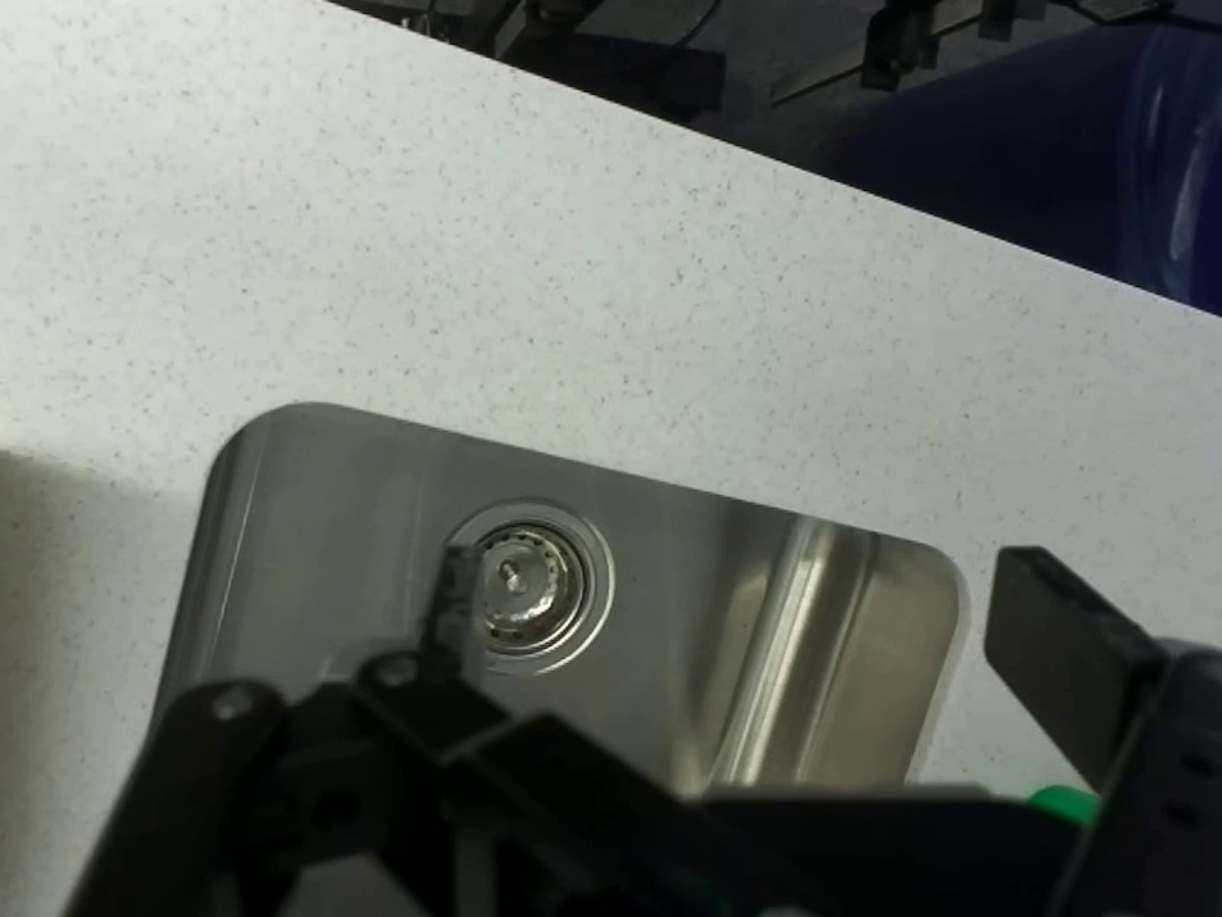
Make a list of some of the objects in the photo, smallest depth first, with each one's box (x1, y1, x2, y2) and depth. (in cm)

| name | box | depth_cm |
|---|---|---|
| metal sink drain | [451, 501, 613, 675] | 61.1 |
| stainless steel sink | [160, 404, 963, 795] | 63.4 |

